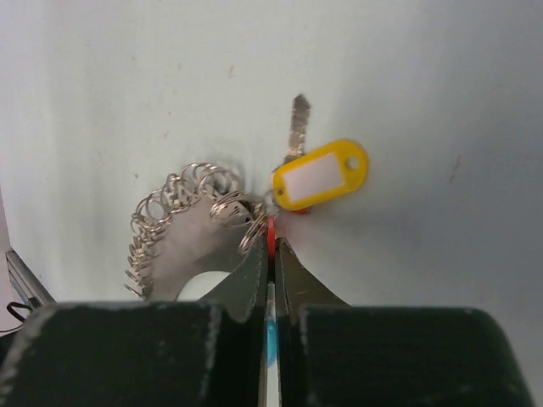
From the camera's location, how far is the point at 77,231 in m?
0.39

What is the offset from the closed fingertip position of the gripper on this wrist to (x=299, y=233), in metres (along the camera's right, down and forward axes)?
(0.013, -0.003, 0.014)

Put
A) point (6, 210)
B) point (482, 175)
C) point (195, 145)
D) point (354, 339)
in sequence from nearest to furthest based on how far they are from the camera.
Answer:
1. point (354, 339)
2. point (482, 175)
3. point (195, 145)
4. point (6, 210)

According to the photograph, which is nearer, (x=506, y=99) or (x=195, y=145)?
(x=506, y=99)

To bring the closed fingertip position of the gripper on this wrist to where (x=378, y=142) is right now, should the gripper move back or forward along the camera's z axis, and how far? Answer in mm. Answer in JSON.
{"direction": "back", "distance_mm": 20}

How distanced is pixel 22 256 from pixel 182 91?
0.61m

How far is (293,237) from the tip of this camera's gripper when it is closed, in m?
0.02

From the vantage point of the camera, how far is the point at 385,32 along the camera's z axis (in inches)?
4.78

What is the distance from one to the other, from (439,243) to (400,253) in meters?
0.01

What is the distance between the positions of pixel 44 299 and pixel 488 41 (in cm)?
66.3

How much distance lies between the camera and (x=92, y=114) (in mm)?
309

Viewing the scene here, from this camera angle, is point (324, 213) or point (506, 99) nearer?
point (506, 99)

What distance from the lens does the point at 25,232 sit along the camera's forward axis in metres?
0.57

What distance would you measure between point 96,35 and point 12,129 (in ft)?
1.15

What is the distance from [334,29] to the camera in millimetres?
135

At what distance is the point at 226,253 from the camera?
20.1cm

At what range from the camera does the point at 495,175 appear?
0.10m

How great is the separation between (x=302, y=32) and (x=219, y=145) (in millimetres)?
78

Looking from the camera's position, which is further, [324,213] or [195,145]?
[195,145]

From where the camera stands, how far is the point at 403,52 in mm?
118

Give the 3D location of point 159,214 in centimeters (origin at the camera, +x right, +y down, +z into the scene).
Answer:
(-8.7, 0.6, 25.0)

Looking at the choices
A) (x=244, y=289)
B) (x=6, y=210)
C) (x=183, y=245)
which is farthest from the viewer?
(x=6, y=210)

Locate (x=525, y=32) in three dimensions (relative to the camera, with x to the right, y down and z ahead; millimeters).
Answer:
(73, -50, 95)

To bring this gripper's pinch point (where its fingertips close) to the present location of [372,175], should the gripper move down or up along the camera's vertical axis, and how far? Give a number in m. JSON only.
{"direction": "up", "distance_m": 0.029}

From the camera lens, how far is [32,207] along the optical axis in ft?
1.67

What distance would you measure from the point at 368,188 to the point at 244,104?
0.267ft

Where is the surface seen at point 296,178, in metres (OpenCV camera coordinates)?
(0.010, -0.013, 0.155)
